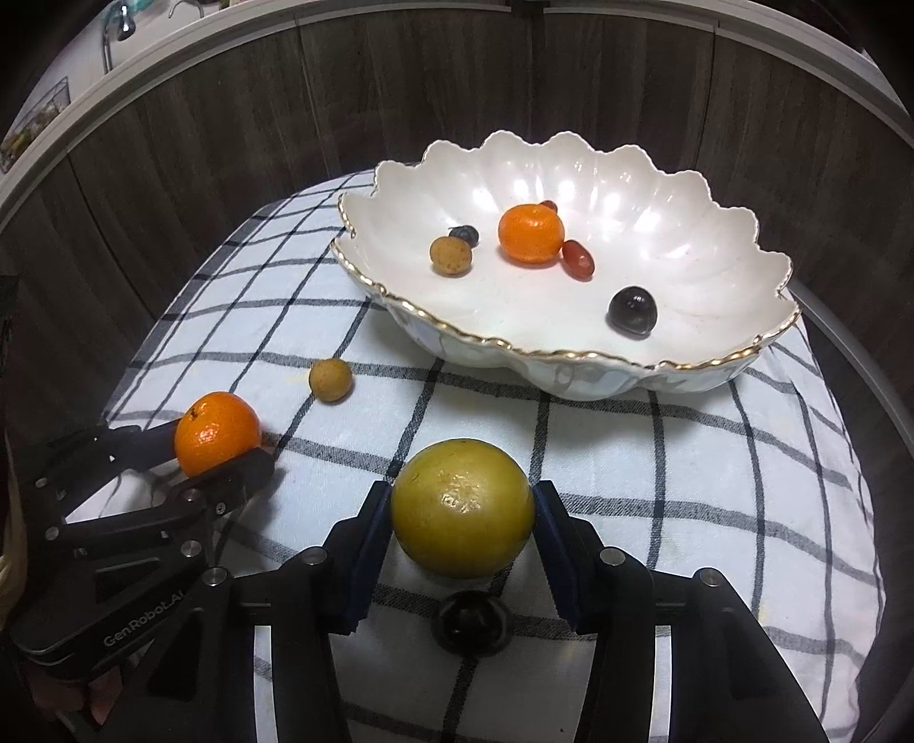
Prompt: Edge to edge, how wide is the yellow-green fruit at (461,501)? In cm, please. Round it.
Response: 4

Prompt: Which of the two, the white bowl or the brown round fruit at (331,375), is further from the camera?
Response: white bowl

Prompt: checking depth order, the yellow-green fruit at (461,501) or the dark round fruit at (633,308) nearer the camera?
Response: yellow-green fruit

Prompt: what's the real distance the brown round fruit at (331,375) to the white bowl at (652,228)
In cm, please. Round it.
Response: 27

